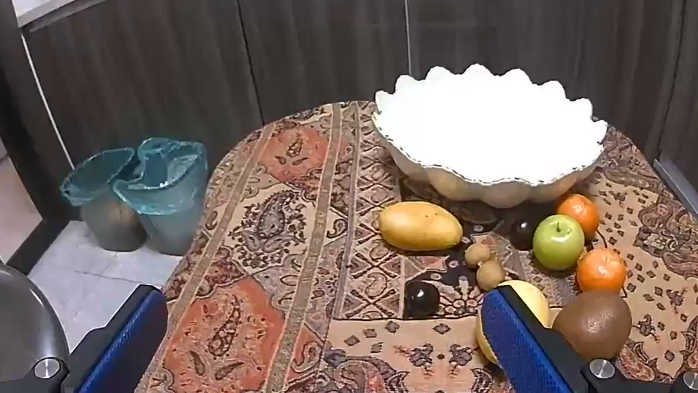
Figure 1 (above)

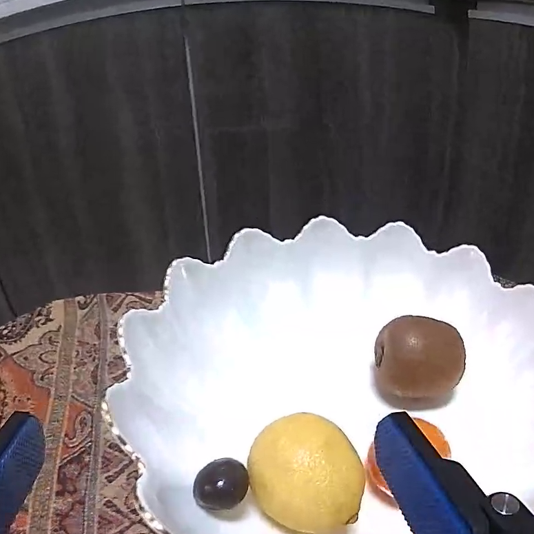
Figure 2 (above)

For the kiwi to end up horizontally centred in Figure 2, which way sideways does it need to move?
left

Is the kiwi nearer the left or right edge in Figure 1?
right

